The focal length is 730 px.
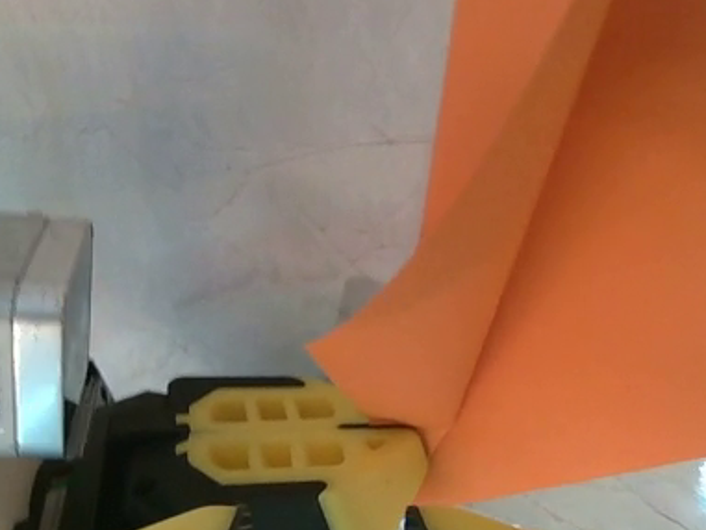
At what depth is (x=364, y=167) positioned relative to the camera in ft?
0.663

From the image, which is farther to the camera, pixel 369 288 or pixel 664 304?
pixel 369 288

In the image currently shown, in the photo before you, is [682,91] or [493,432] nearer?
[682,91]

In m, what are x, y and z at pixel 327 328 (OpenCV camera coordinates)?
(-0.008, 0.020, 0.229)

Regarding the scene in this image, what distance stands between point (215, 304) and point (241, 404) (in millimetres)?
82

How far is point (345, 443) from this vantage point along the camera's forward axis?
0.189 m

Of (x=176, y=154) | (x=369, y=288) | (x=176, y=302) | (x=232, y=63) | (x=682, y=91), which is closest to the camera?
(x=682, y=91)

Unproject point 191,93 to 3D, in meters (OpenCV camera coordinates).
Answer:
(-0.057, -0.061, 0.256)

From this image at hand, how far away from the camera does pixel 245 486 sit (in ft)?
0.562

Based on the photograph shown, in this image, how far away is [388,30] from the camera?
186mm

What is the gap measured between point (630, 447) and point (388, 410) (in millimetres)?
59

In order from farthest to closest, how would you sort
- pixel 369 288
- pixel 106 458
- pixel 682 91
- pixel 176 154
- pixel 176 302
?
pixel 176 302
pixel 176 154
pixel 369 288
pixel 106 458
pixel 682 91

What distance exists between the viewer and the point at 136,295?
322 mm

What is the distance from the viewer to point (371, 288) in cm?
21.1

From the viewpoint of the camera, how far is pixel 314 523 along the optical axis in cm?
17.2

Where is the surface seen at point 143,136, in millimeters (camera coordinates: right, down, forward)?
(-84, -51, 287)

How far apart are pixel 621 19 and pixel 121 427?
0.494 feet

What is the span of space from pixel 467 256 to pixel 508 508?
0.233 ft

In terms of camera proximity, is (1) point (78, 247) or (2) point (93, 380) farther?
(2) point (93, 380)

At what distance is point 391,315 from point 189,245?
132mm

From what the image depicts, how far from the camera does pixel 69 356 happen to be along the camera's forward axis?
148 mm

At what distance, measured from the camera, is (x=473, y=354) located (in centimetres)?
18.2
